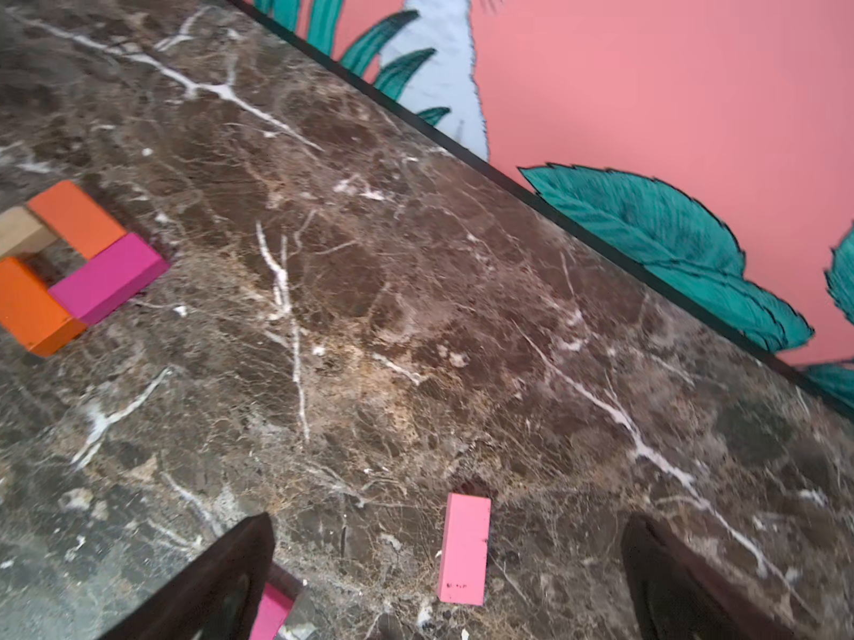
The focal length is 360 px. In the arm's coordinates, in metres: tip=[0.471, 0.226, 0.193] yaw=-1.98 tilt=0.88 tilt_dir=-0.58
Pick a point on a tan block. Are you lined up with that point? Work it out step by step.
Tan block: at (20, 234)
Spot straight below the gripper: (395, 506)
Error right in the picture ≈ -0.264 m
Error up in the picture ≈ 0.155 m
Picture right, in the arm's axes = (cos(yaw), sin(yaw)) = (cos(-1.98), sin(-1.98)) = (-0.398, -0.917)
Picture up, in the arm's axes = (-sin(yaw), cos(yaw)) = (0.917, -0.398)
Move = error right × picture right + error up × picture up = -0.264 × (-0.398, -0.917) + 0.155 × (0.917, -0.398) = (0.247, 0.180) m
Target = tip + move = (0.471, 0.226) + (0.247, 0.180) = (0.718, 0.406) m
Length of the move = √(0.247² + 0.180²) = 0.306 m
Lined up (within 0.02 m)? 0.306 ≥ 0.02, so no
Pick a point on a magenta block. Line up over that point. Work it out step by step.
Magenta block: at (276, 605)
Spot straight below the gripper: (395, 506)
Error right in the picture ≈ -0.067 m
Error up in the picture ≈ -0.050 m
Picture right, in the arm's axes = (cos(yaw), sin(yaw)) = (cos(-1.98), sin(-1.98)) = (-0.398, -0.917)
Picture up, in the arm's axes = (-sin(yaw), cos(yaw)) = (0.917, -0.398)
Move = error right × picture right + error up × picture up = -0.067 × (-0.398, -0.917) + (-0.050) × (0.917, -0.398) = (-0.019, 0.081) m
Target = tip + move = (0.471, 0.226) + (-0.019, 0.081) = (0.452, 0.307) m
Length of the move = √((-0.019)² + 0.081²) = 0.083 m
Lined up before the move (within 0.02 m)? 0.083 ≥ 0.02, so no
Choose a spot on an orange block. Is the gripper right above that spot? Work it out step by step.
Orange block: at (70, 212)
Spot straight below the gripper: (395, 506)
Error right in the picture ≈ -0.242 m
Error up in the picture ≈ 0.175 m
Picture right, in the arm's axes = (cos(yaw), sin(yaw)) = (cos(-1.98), sin(-1.98)) = (-0.398, -0.917)
Picture up, in the arm's axes = (-sin(yaw), cos(yaw)) = (0.917, -0.398)
Move = error right × picture right + error up × picture up = -0.242 × (-0.398, -0.917) + 0.175 × (0.917, -0.398) = (0.257, 0.152) m
Target = tip + move = (0.471, 0.226) + (0.257, 0.152) = (0.728, 0.378) m
Length of the move = √(0.257² + 0.152²) = 0.299 m
Lined up (within 0.02 m)? 0.299 ≥ 0.02, so no
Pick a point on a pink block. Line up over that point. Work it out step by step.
Pink block: at (126, 265)
Spot straight below the gripper: (395, 506)
Error right in the picture ≈ -0.198 m
Error up in the picture ≈ 0.142 m
Picture right, in the arm's axes = (cos(yaw), sin(yaw)) = (cos(-1.98), sin(-1.98)) = (-0.398, -0.917)
Picture up, in the arm's axes = (-sin(yaw), cos(yaw)) = (0.917, -0.398)
Move = error right × picture right + error up × picture up = -0.198 × (-0.398, -0.917) + 0.142 × (0.917, -0.398) = (0.209, 0.125) m
Target = tip + move = (0.471, 0.226) + (0.209, 0.125) = (0.680, 0.351) m
Length of the move = √(0.209² + 0.125²) = 0.244 m
Lined up before the move (within 0.02 m)? 0.244 ≥ 0.02, so no
